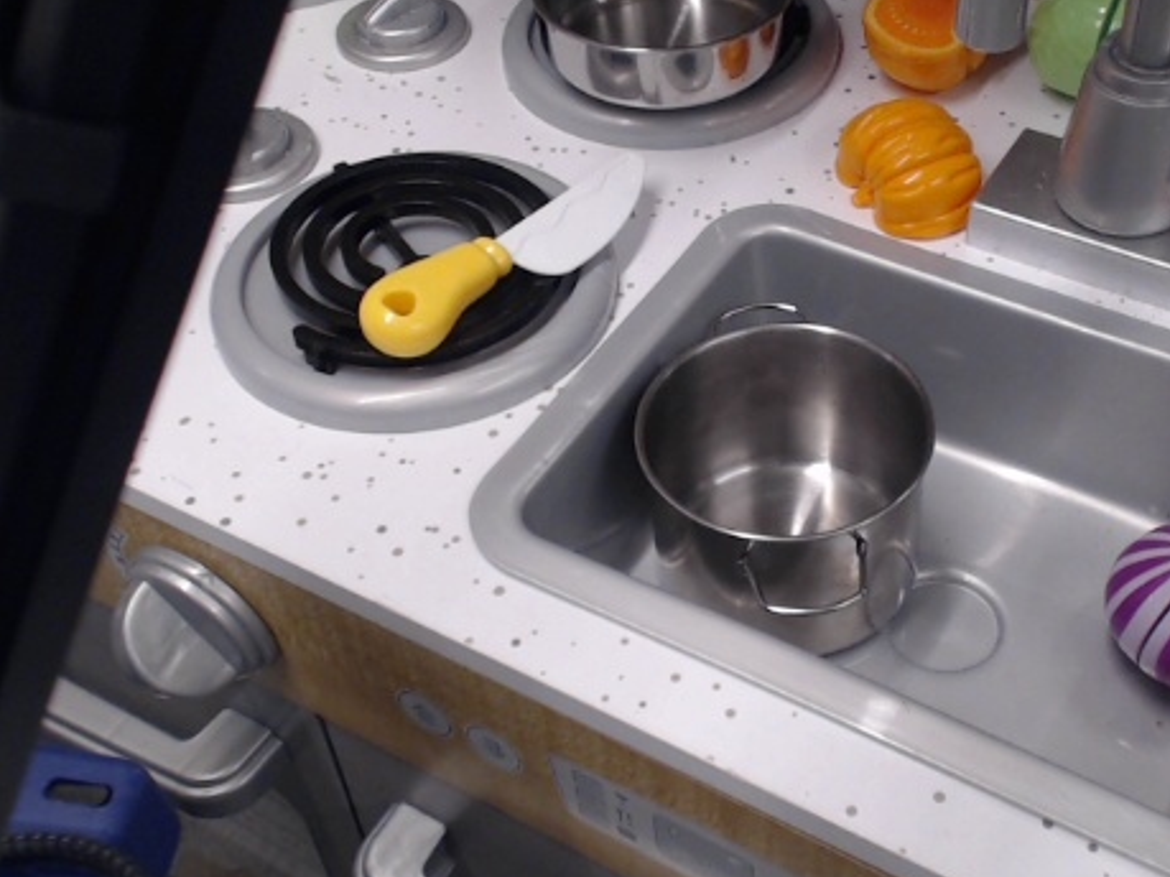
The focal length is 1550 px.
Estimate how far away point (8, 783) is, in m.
0.17
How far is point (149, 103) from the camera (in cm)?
13.5
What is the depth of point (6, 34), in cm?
12.9
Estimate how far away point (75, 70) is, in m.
0.13
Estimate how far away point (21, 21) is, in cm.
12.7
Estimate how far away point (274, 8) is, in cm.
13.7
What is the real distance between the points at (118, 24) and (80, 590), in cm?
6.3
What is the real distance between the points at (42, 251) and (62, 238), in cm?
0.2
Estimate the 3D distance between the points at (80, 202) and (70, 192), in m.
0.001
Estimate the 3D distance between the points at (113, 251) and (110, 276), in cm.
0.3
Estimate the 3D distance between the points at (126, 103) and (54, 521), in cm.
4.6
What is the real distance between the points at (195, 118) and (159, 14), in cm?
1.1
